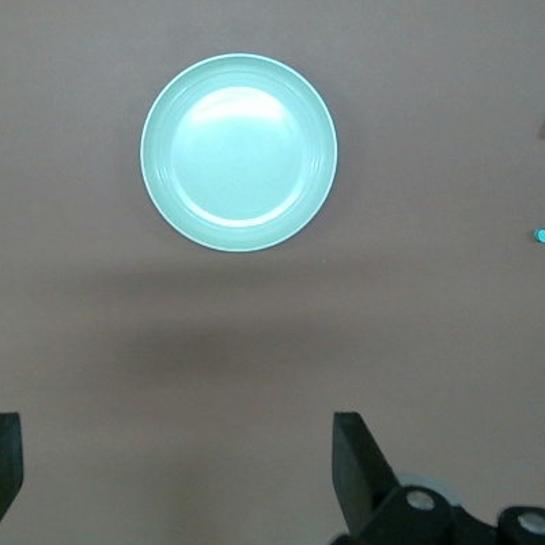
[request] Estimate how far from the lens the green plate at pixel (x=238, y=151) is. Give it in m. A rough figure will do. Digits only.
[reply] 0.55
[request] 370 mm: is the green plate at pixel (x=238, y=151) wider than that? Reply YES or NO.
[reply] NO
